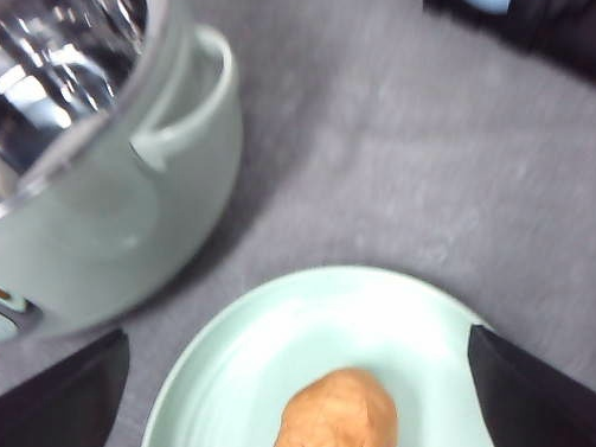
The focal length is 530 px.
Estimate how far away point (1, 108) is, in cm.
39.8
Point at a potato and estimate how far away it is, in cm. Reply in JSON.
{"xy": [334, 446], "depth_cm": 22.8}
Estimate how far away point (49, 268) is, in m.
0.262
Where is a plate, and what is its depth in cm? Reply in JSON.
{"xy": [316, 321], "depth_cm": 30.9}
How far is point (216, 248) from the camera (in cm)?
35.6
